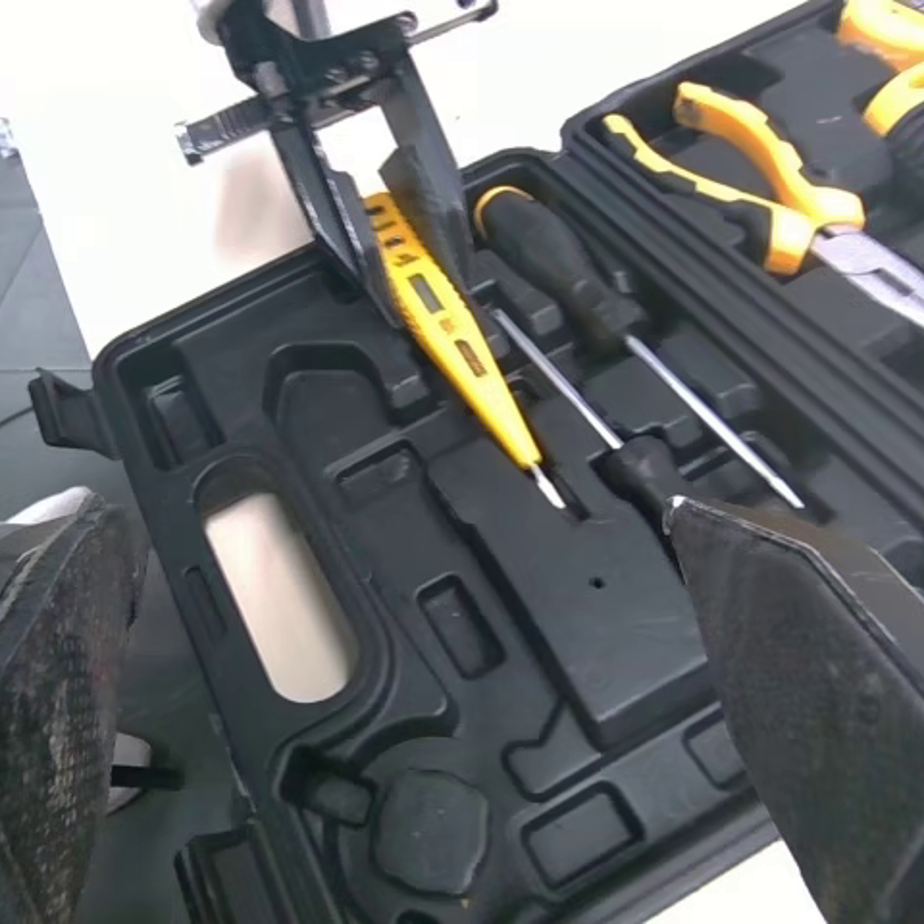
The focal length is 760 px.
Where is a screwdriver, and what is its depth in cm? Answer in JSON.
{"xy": [437, 316], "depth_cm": 25.3}
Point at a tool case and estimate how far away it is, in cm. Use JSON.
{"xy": [522, 759], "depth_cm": 19.0}
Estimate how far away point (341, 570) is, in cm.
21.9
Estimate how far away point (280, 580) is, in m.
0.24
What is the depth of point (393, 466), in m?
0.25
